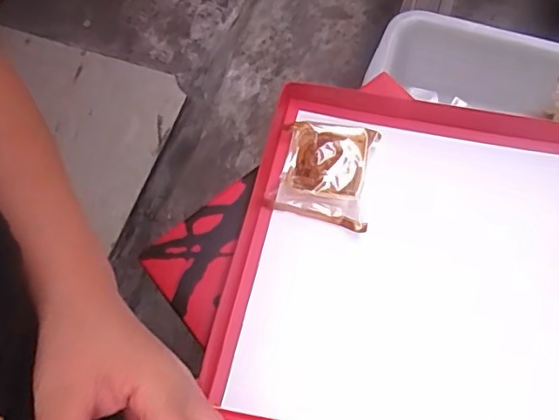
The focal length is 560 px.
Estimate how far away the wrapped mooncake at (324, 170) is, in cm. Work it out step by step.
Endpoints: (358, 126), (329, 224)
True size ≈ 10.7 cm
Size in pixels = √((358 − 329)² + (224 − 126)²) = 102 px
Depth = focal length × true size / size in pixels = 560 × 10.7 / 102 = 58.7 cm
